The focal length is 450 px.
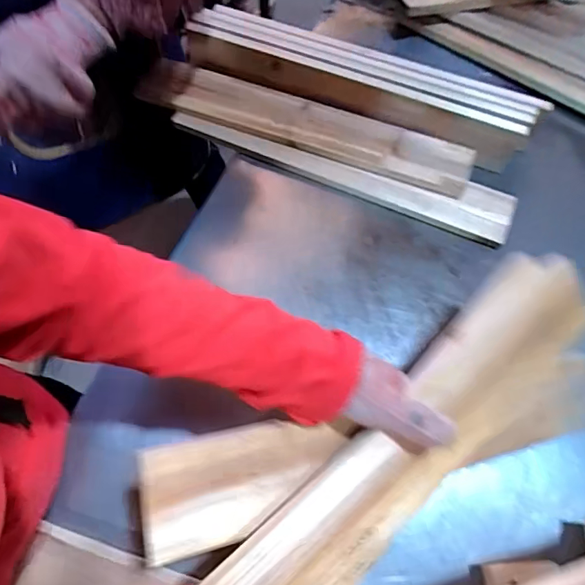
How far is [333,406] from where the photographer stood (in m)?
0.328

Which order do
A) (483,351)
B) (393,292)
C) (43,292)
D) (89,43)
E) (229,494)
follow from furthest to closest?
(393,292), (89,43), (483,351), (229,494), (43,292)

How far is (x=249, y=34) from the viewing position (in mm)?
638

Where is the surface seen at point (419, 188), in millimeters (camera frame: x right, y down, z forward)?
(173, -141, 609)

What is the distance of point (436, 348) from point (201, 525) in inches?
9.65

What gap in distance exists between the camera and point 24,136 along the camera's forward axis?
0.658 m

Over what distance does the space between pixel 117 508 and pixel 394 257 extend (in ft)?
1.428

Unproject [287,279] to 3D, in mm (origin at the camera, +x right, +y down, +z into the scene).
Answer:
(-7, -18, 593)

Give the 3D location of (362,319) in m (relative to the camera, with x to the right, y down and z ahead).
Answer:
(0.088, 0.034, 0.562)

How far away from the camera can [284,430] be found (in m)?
0.354

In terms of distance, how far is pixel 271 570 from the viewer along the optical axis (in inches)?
12.31

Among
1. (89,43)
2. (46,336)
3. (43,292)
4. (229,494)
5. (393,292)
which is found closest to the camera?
(43,292)

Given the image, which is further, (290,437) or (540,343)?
(540,343)

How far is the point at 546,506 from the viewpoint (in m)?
0.478

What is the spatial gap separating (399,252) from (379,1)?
1.427 feet

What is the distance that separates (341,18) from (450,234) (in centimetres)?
42.9

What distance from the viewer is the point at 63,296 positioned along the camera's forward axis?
0.918ft

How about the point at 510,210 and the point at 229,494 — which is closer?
the point at 229,494

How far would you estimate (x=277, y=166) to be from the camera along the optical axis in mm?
641

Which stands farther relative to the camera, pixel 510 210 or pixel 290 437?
pixel 510 210

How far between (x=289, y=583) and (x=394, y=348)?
0.296m

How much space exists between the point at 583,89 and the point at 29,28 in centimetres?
74.3

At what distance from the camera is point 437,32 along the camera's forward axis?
72.5 centimetres
